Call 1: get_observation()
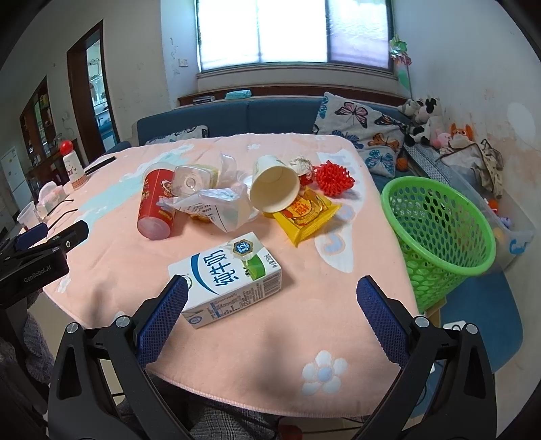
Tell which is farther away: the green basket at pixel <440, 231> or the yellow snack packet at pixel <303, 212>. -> the green basket
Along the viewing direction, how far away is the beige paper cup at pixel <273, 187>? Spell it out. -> two hundred ninety-nine millimetres
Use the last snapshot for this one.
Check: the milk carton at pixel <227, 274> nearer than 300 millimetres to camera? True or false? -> true
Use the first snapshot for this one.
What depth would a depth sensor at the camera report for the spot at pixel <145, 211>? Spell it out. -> two hundred sixty-six millimetres
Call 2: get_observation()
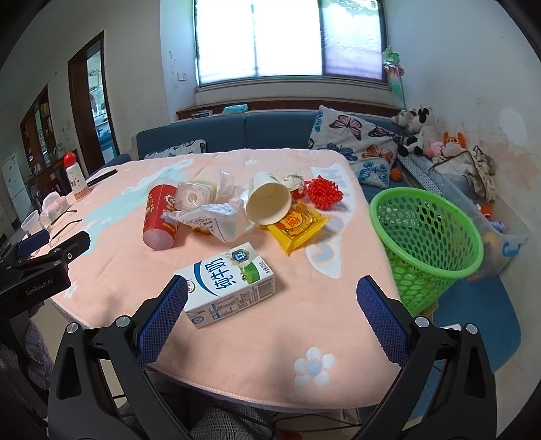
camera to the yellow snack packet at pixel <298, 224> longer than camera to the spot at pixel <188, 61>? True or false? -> false
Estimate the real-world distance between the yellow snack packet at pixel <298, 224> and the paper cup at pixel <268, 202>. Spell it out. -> fifty-eight millimetres
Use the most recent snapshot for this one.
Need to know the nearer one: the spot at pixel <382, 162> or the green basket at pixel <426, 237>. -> the green basket at pixel <426, 237>
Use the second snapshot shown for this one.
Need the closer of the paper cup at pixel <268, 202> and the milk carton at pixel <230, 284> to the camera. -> the milk carton
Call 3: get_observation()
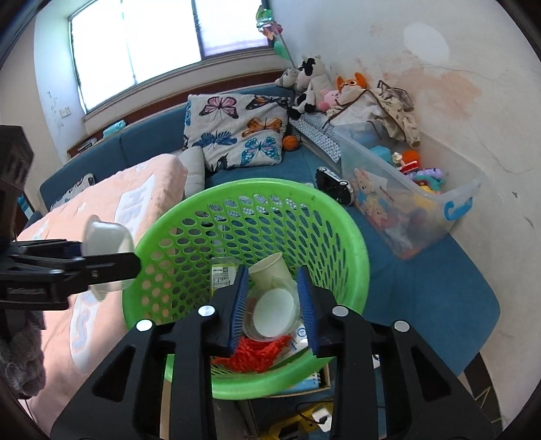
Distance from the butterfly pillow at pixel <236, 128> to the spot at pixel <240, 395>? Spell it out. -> one thousand one hundred ten millimetres
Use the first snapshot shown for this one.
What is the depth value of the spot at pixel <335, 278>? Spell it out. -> two hundred thirty-three millimetres
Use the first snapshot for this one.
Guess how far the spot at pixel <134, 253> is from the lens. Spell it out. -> two hundred seventy-three millimetres
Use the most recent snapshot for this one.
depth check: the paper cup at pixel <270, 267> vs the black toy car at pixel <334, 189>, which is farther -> the black toy car
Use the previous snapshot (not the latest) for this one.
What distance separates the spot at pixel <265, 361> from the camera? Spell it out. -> one hundred seventy-seven millimetres
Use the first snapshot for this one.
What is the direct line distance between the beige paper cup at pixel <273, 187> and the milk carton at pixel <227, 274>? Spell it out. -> one hundred fifty millimetres
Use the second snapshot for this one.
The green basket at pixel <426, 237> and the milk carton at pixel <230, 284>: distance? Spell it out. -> five hundred one millimetres
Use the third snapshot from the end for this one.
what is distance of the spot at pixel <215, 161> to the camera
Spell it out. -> five hundred eleven millimetres
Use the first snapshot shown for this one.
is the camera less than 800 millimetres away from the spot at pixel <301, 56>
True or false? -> false
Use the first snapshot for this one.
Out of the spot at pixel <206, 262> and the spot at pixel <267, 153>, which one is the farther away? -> the spot at pixel <267, 153>
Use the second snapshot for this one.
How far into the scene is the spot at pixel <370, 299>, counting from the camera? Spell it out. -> ninety-one millimetres
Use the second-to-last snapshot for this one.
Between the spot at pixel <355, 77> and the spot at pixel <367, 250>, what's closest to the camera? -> the spot at pixel <367, 250>
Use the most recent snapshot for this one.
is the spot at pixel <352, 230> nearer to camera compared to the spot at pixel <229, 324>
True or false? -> false
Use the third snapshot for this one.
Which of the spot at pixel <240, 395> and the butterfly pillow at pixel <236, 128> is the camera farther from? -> the butterfly pillow at pixel <236, 128>
